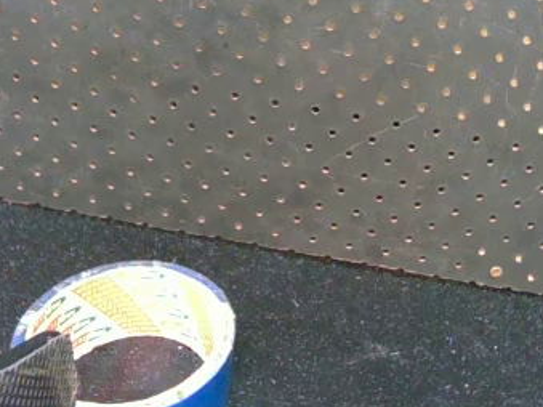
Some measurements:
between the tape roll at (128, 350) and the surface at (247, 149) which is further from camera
The surface at (247, 149).

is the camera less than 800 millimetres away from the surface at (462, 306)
Yes.

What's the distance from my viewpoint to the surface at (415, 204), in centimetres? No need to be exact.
About 36 centimetres.

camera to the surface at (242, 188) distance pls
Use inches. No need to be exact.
About 15 inches.

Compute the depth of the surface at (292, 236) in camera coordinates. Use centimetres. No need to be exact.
About 39 centimetres.

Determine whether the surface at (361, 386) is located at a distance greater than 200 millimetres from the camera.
Yes.

